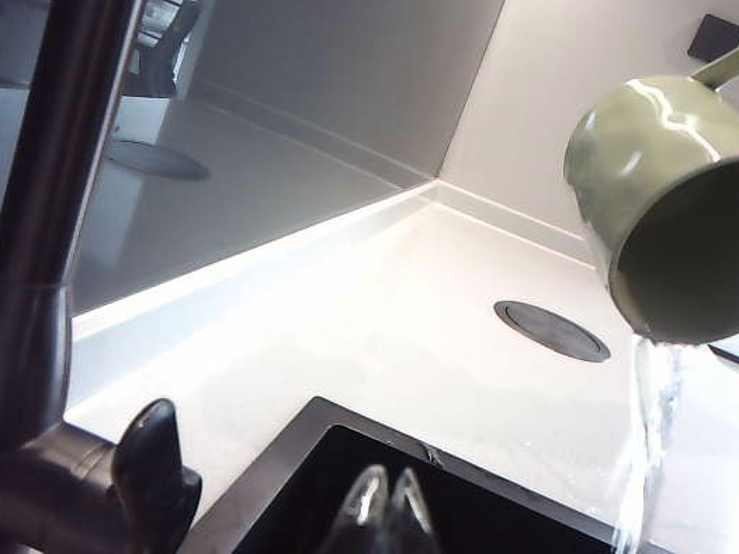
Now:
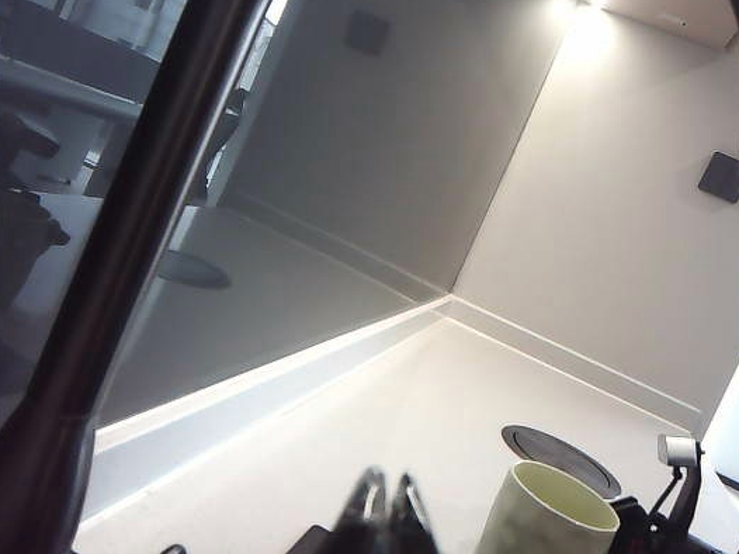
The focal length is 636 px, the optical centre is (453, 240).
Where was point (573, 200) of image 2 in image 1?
[558, 75]
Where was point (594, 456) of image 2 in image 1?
[583, 325]
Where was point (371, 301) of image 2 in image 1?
[355, 187]
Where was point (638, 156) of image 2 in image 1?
[624, 25]
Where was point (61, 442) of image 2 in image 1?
[33, 313]
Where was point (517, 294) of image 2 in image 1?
[504, 176]
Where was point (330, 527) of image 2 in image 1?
[330, 398]
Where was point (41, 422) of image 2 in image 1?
[9, 294]
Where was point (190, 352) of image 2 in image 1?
[171, 238]
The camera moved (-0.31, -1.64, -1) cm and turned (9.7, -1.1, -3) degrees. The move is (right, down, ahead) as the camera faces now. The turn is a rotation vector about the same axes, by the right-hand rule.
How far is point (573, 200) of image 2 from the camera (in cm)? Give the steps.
Same point in image 1: (558, 75)
Lens distortion: small
Corrected for the turn = (558, 75) rotated by (-9.7, 1.1, 3) degrees = (573, 192)
Disparity in y = 192 - 200 = -8 px, too small to triangulate
Depth ~ 138.1 cm
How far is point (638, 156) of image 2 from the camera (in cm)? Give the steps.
Same point in image 1: (624, 25)
Lens distortion: small
Corrected for the turn = (624, 25) rotated by (-9.7, 1.1, 3) degrees = (638, 148)
Disparity in y = 148 - 156 = -8 px, too small to triangulate
Depth ~ 135.4 cm
